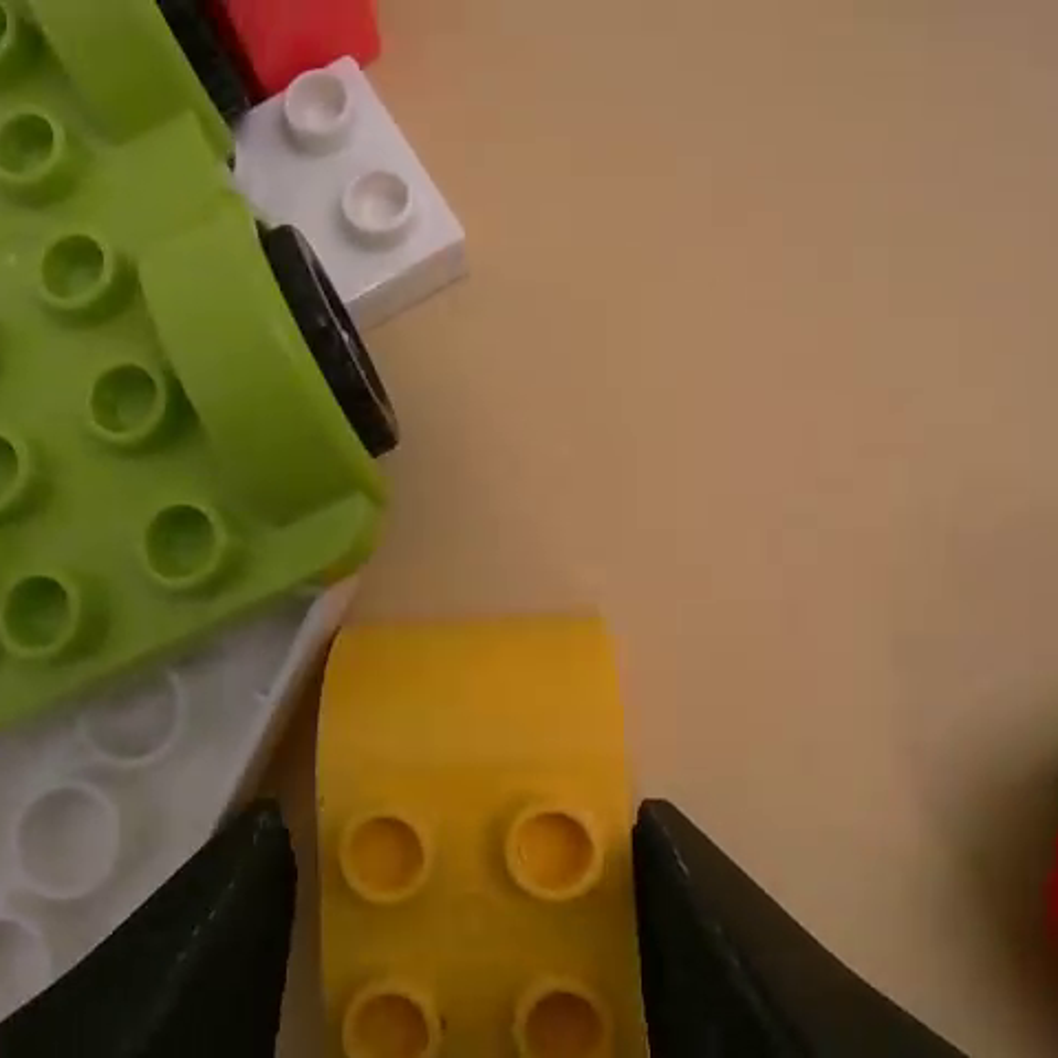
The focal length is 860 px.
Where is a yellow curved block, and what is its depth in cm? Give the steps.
Pixel: (477, 730)
Edges: (318, 848), (631, 834)
Apparent size = √((631 − 318)² + (848 − 834)²) = 313 px
Actual size ≈ 3.1 cm
Depth = focal length × actual size / apparent size = 860 × 3.1 / 313 = 8.5 cm
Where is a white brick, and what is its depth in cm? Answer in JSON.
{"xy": [353, 195], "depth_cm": 10.9}
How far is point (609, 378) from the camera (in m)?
0.114
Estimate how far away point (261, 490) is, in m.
0.084
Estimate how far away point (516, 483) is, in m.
0.113
